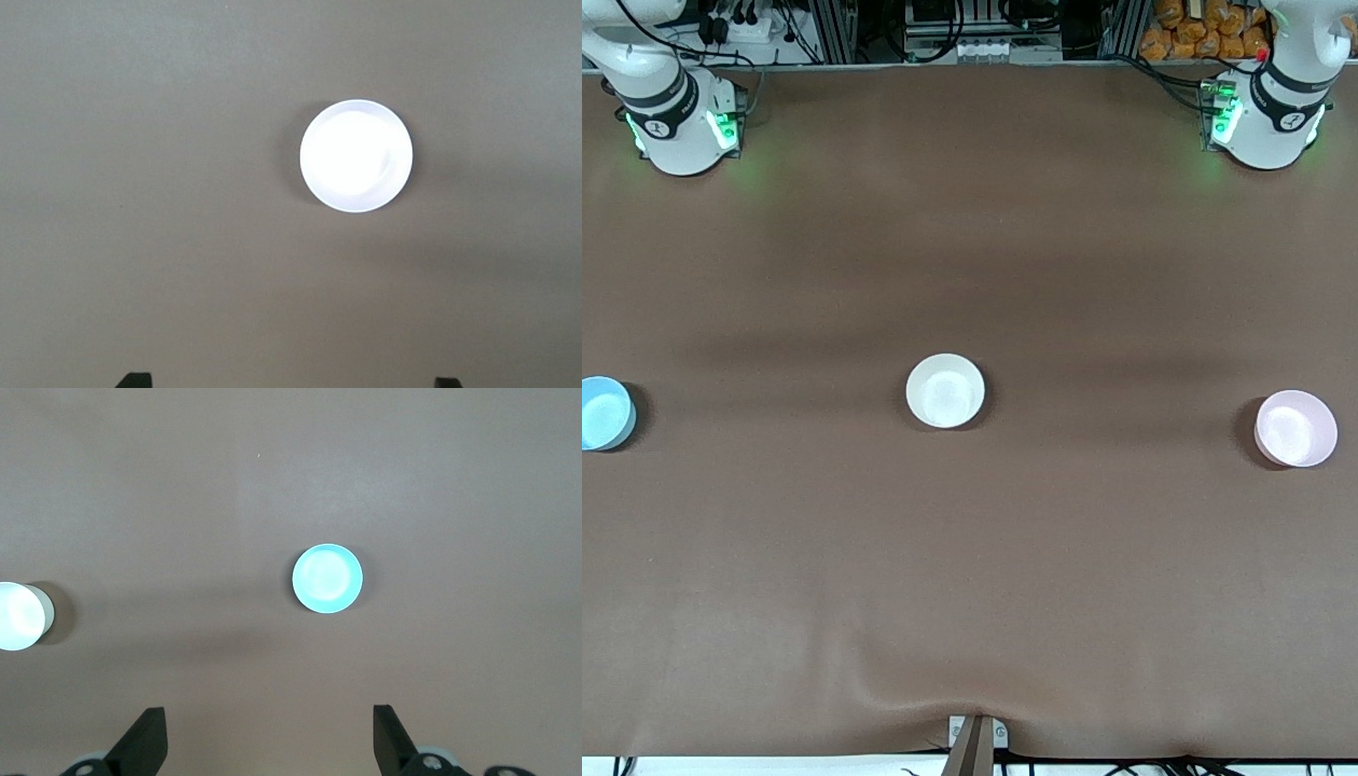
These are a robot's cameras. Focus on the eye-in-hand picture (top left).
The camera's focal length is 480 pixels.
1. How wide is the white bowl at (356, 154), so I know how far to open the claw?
12.7 centimetres
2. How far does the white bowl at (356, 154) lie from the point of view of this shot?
54.3 centimetres
